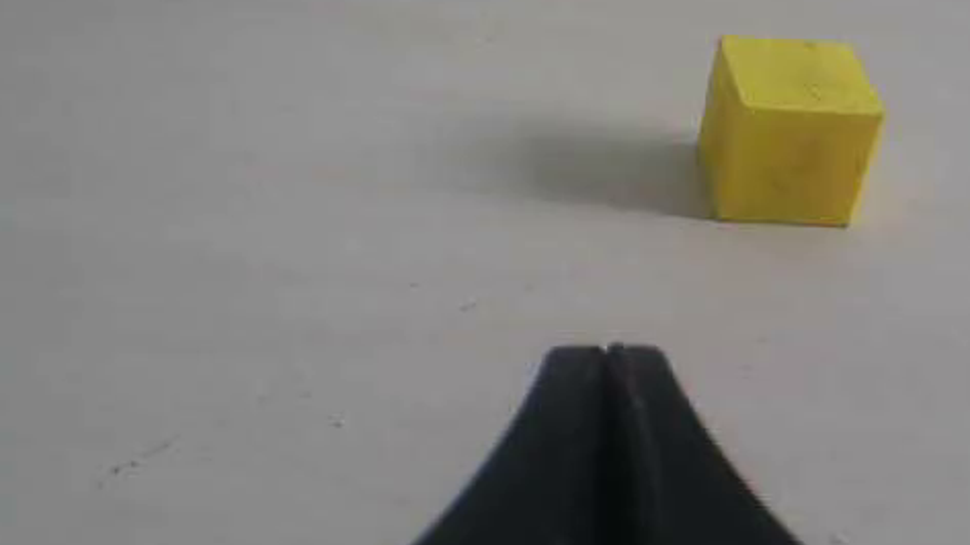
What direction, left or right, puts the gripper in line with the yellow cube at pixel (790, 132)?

Right

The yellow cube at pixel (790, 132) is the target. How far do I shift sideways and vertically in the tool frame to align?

73 millimetres to the right, then 61 millimetres down

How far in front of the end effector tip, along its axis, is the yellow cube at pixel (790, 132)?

About 277 millimetres

